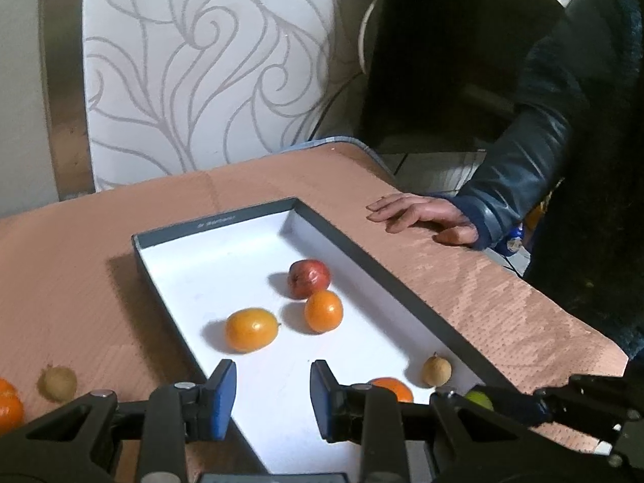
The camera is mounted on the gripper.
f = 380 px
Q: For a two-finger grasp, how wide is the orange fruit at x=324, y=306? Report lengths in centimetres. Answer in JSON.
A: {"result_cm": 3.0}
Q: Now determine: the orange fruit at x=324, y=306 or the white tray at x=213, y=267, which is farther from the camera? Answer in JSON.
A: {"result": "white tray"}
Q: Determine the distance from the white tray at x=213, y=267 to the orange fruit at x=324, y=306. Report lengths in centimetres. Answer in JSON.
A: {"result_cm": 11.7}
